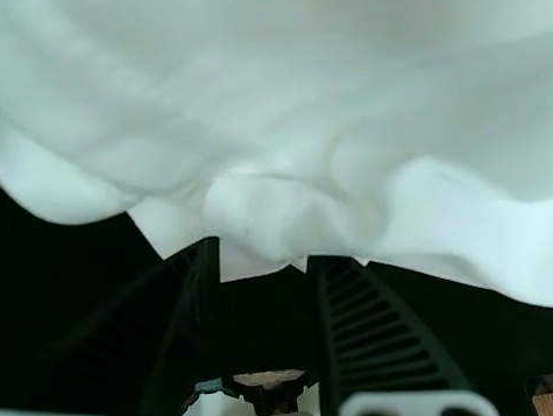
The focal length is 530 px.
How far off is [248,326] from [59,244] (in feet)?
0.233

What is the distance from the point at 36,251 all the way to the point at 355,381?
0.102 meters

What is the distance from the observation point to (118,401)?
3.89 inches

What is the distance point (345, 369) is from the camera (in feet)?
0.347

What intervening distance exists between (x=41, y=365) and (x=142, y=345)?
2.0cm

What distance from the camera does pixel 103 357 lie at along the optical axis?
109 millimetres

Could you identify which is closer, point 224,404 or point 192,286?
point 192,286

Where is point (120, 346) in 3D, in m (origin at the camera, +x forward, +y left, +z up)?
(0.112, 0.033, -0.029)

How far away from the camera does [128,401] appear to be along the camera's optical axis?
0.325 feet

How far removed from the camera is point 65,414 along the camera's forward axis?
93 millimetres

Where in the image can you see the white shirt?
(286,62)

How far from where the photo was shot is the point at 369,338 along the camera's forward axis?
0.114 meters

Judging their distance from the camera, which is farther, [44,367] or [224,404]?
[224,404]

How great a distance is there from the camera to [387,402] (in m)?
0.098

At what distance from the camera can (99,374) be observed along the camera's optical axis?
104mm

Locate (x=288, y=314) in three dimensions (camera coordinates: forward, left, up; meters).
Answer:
(0.187, -0.004, -0.037)
